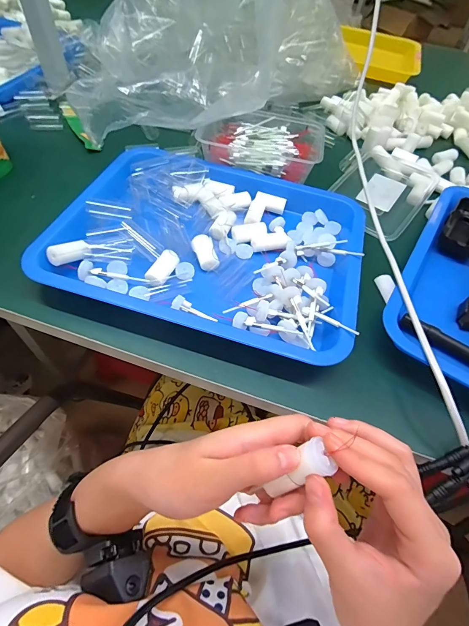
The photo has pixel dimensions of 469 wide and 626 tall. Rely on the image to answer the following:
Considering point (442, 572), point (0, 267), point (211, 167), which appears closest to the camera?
point (442, 572)

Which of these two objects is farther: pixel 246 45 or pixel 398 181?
pixel 246 45

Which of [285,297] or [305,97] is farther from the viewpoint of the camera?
[305,97]

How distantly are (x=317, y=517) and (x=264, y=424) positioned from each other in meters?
0.058

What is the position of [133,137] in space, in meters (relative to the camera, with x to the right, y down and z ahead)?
(-0.155, -0.270, 0.515)

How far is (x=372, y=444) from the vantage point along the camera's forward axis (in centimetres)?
20.8

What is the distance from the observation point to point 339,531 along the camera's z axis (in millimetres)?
179

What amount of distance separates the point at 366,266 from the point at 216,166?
0.237 meters

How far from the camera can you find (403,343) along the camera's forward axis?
307 mm

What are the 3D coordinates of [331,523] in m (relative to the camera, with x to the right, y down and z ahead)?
(0.052, 0.113, 0.179)

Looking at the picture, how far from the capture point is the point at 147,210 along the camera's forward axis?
410 millimetres

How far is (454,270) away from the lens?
0.423 meters

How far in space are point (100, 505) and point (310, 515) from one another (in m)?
0.156

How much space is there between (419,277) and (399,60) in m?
0.789

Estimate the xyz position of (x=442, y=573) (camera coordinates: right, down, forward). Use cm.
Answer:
(10.4, 13.1, 16.7)

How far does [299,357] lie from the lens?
29.9 cm

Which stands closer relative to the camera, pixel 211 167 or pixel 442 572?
pixel 442 572

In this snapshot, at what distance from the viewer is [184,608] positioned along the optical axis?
0.251 m

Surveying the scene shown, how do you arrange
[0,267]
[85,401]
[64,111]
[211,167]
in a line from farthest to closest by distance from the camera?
[85,401] > [64,111] > [211,167] > [0,267]

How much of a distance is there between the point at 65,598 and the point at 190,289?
0.259 metres

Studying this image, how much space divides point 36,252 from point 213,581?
0.343 metres

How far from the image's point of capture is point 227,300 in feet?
1.134

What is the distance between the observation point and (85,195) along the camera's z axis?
390 millimetres
